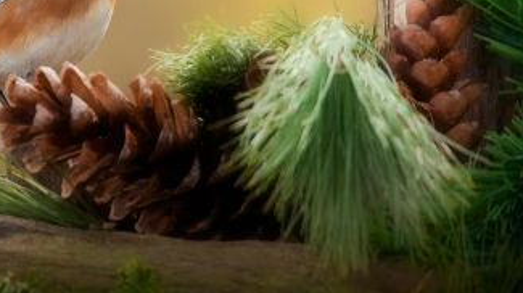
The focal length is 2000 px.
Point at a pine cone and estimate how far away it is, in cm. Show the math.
Location: (126, 153)
Endpoints: (7, 95), (277, 231)
Span in the image = sqrt((277 - 7)^2 + (231 - 95)^2) = 302 px
Actual span ≈ 13.6 cm
Distance from the camera = focal length * actual span / span in the image = 2000 * 13.6 / 302 = 90.1 cm
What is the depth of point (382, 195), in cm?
81.7
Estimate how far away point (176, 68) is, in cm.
95.6
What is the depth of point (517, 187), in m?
0.850
